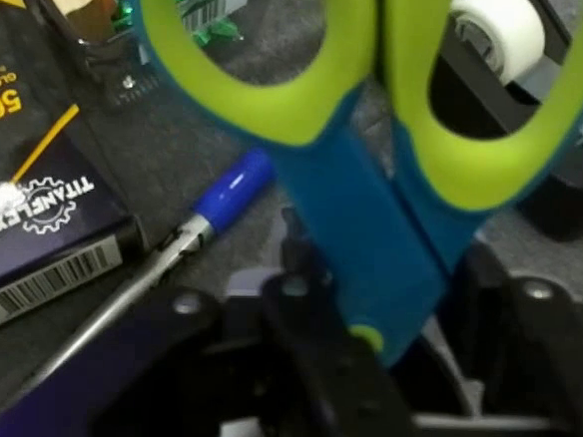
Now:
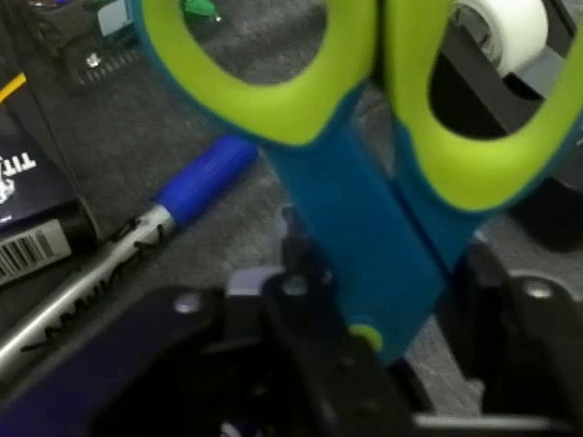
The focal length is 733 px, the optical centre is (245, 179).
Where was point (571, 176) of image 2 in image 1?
[569, 174]
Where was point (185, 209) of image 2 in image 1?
[221, 217]
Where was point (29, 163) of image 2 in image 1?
[88, 186]
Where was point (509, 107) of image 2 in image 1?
[509, 111]
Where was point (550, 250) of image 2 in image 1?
[552, 239]
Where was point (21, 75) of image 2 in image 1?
[74, 106]
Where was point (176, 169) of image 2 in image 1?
[210, 180]
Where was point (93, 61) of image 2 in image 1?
[128, 83]
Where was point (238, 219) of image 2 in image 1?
[268, 224]
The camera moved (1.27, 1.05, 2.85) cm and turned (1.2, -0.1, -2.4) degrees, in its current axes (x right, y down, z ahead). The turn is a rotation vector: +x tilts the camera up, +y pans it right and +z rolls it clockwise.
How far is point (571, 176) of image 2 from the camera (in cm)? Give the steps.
Same point in image 1: (569, 174)
Lens distortion: small
With the camera's turn undone = (569, 174) rotated by (-1.2, 0.1, 2.4) degrees = (570, 203)
Disparity in y = 203 - 176 = 27 px
Pixels from centre = 203 - 179 = 24 px
Depth = (focal length · move down - pixels from centre · move ahead) / disparity = (733 · 1.05 - 24 · 2.85) / 27 = (769.65 - 68.4) / 27 = 701.25 / 27 = 26.0 cm
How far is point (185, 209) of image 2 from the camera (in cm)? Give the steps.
Same point in image 1: (221, 217)
Lens distortion: small
With the camera's turn undone = (221, 217) rotated by (-1.2, 0.1, 2.4) degrees = (220, 231)
Disparity in x = 220 - 185 = 35 px
Pixels from centre = 220 - 245 = -25 px
Depth = (focal length · move right - pixels from centre · move ahead) / disparity = (733 · 1.27 - (-25) · 2.85) / 35 = (930.91 - (-71.25)) / 35 = 1002.16 / 35 = 28.6 cm
